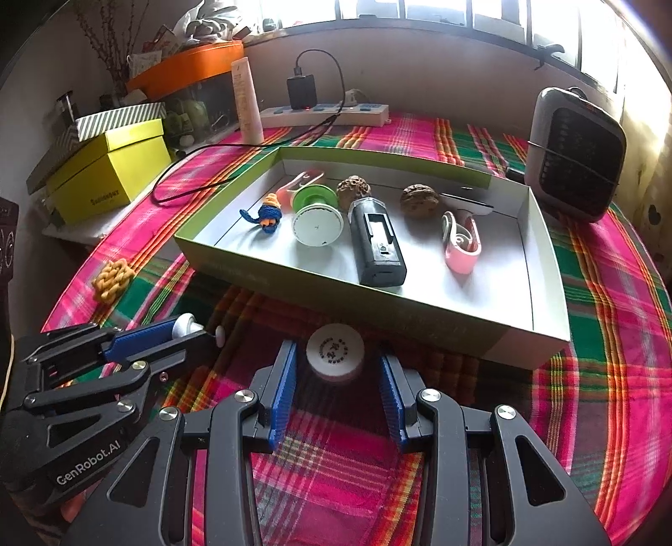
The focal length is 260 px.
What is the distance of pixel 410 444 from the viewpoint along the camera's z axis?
65 mm

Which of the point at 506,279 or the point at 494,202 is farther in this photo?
the point at 494,202

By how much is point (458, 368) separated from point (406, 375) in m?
0.045

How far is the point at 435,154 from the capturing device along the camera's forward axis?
0.903ft

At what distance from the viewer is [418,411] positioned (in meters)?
0.075

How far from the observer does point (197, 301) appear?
16.1 cm

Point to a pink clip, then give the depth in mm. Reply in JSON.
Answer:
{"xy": [460, 244], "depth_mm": 153}

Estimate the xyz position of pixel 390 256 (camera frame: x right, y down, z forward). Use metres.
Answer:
(0.032, -0.014, 0.142)

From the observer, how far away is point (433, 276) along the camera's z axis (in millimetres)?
155

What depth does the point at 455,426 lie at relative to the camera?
0.203ft

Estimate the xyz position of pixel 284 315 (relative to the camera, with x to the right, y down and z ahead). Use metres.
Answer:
(-0.029, 0.019, 0.148)

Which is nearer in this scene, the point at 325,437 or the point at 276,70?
the point at 325,437

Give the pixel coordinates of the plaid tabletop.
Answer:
(609, 294)

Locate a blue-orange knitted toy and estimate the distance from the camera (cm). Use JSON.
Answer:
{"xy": [267, 216], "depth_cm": 18.9}

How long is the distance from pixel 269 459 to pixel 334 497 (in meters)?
0.035

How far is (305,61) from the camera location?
0.418 m

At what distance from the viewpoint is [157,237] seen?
221mm

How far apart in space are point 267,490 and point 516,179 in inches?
14.33

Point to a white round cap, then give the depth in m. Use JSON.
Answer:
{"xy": [335, 353], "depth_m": 0.112}

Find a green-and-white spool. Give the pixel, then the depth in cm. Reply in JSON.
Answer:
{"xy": [317, 219], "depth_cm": 16.2}

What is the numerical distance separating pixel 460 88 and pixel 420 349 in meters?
0.540

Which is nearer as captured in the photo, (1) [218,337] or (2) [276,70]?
(1) [218,337]
